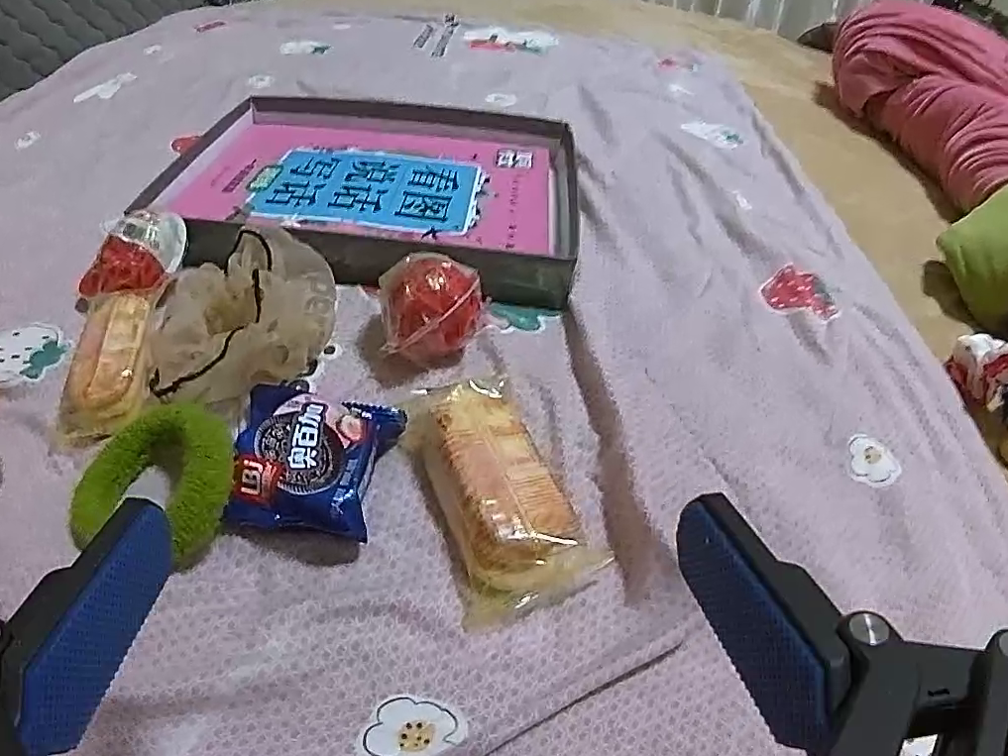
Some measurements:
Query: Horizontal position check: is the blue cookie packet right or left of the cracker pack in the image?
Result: left
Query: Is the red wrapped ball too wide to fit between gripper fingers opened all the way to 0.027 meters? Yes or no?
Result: yes
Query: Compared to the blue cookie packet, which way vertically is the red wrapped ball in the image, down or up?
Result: up
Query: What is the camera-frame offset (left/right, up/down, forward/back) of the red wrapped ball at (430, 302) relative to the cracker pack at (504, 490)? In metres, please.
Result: left by 0.03 meters, up by 0.07 meters, forward by 0.07 meters
